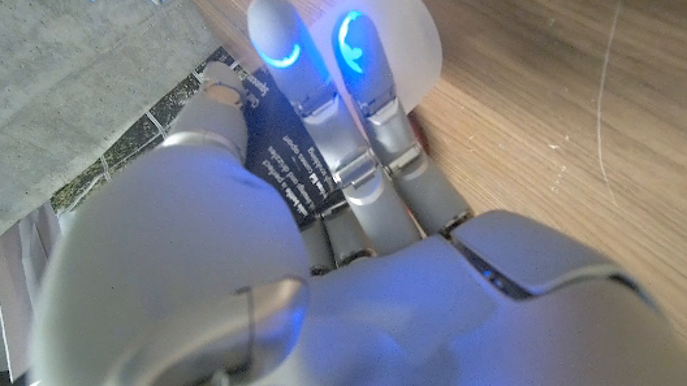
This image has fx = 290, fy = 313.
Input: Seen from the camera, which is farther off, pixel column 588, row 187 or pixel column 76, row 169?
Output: pixel column 76, row 169
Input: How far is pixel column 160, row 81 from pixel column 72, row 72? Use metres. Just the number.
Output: 0.211
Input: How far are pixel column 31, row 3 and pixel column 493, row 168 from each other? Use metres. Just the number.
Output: 1.028
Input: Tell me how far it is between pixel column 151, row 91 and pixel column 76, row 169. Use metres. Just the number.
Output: 0.324
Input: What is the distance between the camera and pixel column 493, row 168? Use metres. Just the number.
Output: 0.241
